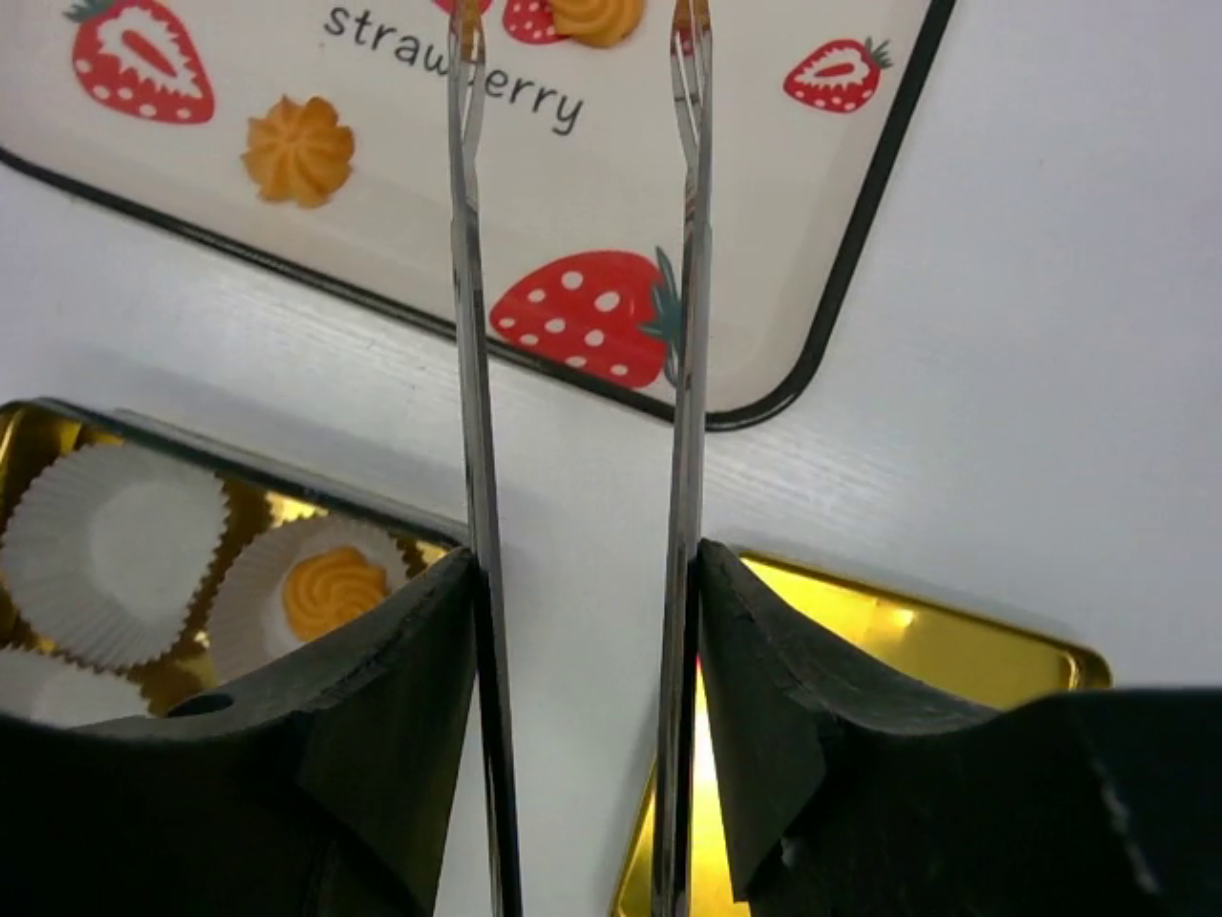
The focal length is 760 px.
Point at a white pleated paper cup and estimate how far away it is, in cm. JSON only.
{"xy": [111, 539], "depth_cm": 29.3}
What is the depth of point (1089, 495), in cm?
31.7
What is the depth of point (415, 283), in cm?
30.1
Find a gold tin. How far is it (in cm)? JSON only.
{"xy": [995, 663], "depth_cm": 31.6}
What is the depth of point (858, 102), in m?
0.306
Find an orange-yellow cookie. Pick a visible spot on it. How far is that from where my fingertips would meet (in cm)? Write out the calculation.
Where the fingertips would meet: at (587, 561), depth ~ 14.9 cm
Orange-yellow cookie: at (298, 148), depth ~ 29.8 cm
Forward = object depth - fingertip depth = 29.8 - 14.9 = 14.9 cm
Right of the fingertips ~ -12.1 cm
Down from the fingertips ~ -14.5 cm
Straight-line distance = sqrt(forward**2 + right**2 + down**2) = sqrt(14.9**2 + (-12.1)**2 + (-14.5)**2) = 24.1 cm
